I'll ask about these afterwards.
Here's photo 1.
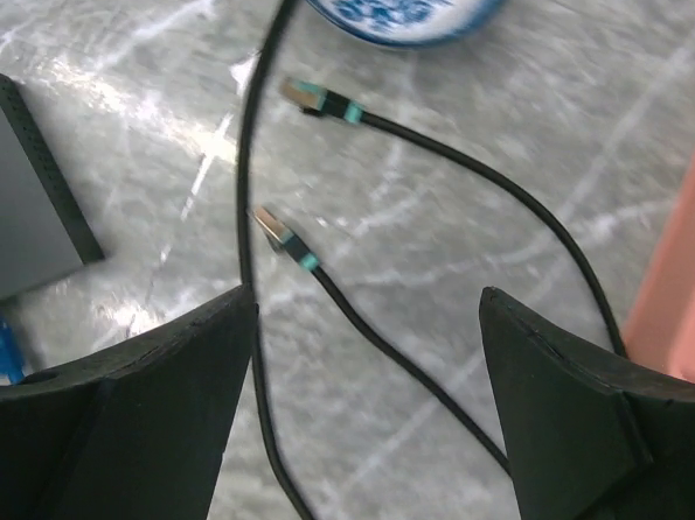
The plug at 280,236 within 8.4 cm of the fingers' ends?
no
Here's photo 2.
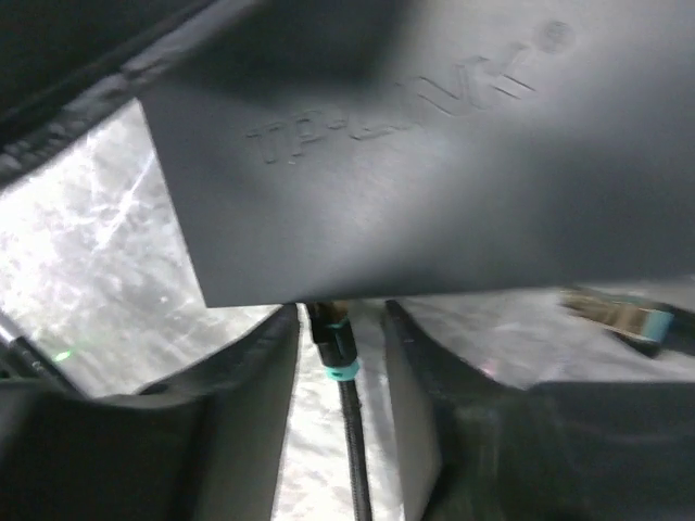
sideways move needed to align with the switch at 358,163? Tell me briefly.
0.6 cm right, more or less.
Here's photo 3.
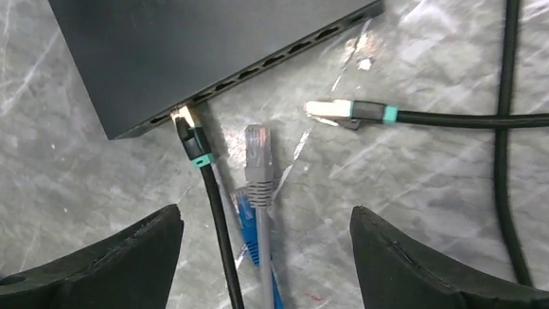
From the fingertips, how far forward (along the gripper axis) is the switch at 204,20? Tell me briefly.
About 8.9 cm, forward only.
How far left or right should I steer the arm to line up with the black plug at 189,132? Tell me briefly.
For the black plug at 189,132: 4.2 cm left.
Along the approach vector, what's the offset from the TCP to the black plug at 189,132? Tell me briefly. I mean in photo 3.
Roughly 6.1 cm ahead of the tips.
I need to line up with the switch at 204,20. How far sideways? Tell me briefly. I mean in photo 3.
3.1 cm left, roughly.
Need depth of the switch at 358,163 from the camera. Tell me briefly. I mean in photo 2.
Looks like 11.1 cm.
